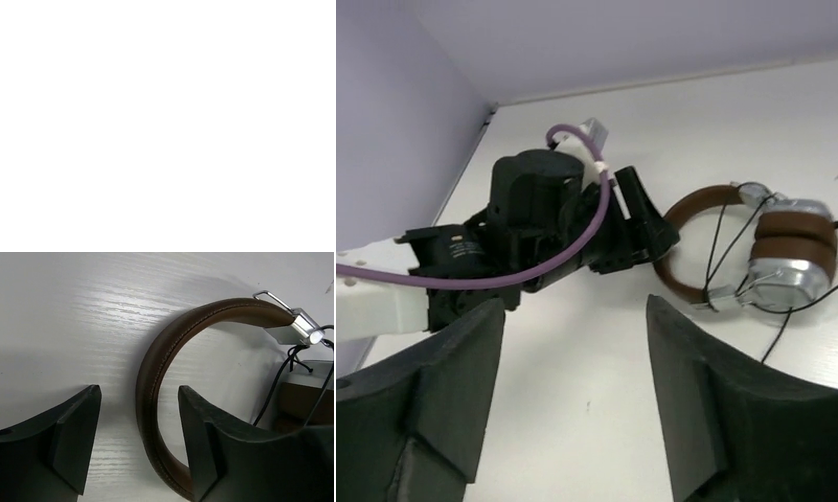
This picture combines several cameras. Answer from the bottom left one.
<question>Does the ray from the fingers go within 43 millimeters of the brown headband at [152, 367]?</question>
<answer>yes</answer>
